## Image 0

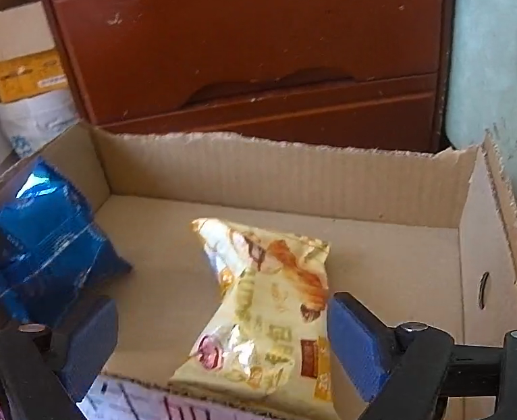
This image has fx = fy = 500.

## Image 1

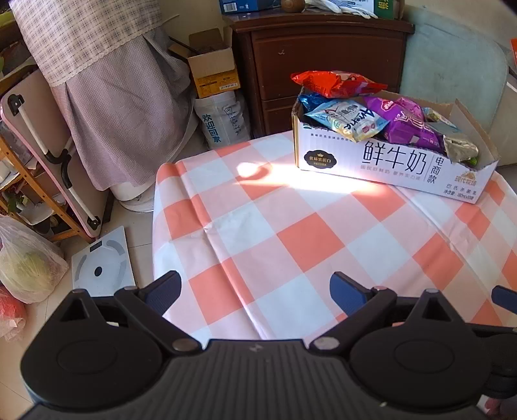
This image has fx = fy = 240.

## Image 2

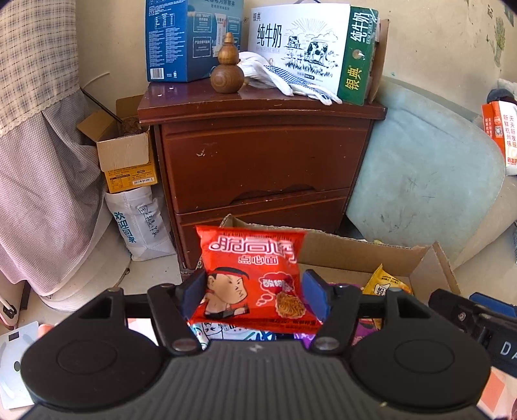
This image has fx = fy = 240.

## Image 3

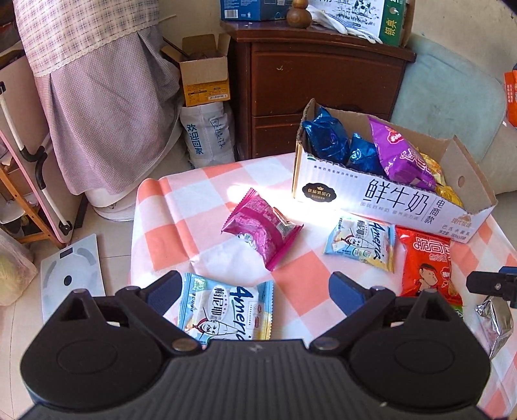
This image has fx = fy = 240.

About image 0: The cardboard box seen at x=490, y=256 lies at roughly 0.236 m from the camera.
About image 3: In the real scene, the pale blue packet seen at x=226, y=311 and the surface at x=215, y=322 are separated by 0.015 m, point to point.
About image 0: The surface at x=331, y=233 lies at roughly 0.338 m from the camera.
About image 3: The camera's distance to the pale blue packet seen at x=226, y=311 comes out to 0.208 m.
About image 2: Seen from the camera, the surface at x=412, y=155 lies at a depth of 0.400 m.
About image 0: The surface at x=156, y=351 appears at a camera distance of 0.276 m.
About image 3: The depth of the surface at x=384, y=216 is 0.278 m.
